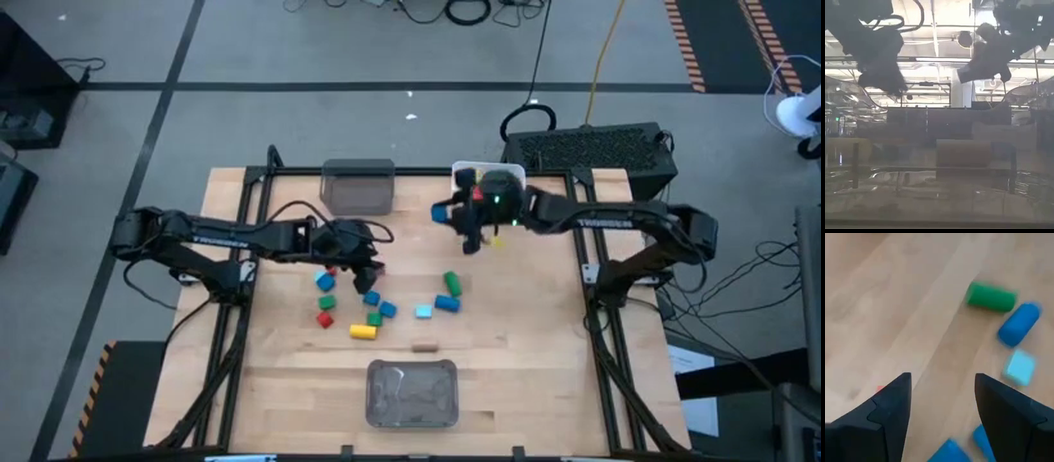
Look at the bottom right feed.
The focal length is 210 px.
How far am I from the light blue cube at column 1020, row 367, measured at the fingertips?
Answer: The distance from the fingertips to the light blue cube at column 1020, row 367 is 168 mm.
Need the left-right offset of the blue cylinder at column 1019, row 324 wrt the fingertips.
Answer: To be in line with the blue cylinder at column 1019, row 324, the fingertips should slide 107 mm right.
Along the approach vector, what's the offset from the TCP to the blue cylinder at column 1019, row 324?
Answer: Along where the gripper points, the separation between its tips and the blue cylinder at column 1019, row 324 is 152 mm.
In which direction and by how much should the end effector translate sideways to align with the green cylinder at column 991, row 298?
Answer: The off-center distance of the green cylinder at column 991, row 298 from the gripper centerline is 76 mm right.
